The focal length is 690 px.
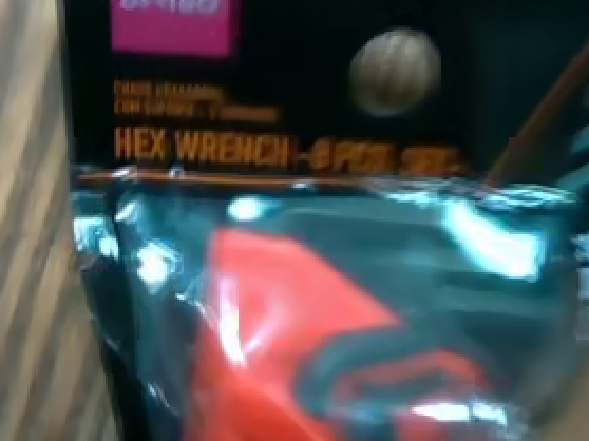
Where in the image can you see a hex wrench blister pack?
(349, 290)

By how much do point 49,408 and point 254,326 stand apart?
36mm

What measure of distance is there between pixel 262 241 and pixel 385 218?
0.02 meters

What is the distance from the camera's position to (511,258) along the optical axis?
0.301ft

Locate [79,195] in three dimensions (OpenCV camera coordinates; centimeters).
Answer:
(-2.8, -0.3, 9.0)

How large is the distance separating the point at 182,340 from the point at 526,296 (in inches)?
1.81

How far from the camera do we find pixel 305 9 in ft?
0.27

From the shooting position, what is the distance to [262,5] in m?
0.08

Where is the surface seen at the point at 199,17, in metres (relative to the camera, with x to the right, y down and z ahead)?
(-0.011, -0.024, 0.081)

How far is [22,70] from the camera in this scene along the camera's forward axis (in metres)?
0.09

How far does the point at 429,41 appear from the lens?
0.08 meters

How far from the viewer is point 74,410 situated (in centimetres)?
9.8

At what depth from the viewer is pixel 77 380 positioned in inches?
3.82

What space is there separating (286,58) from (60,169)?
0.03 m

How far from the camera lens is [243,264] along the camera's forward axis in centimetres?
8.7
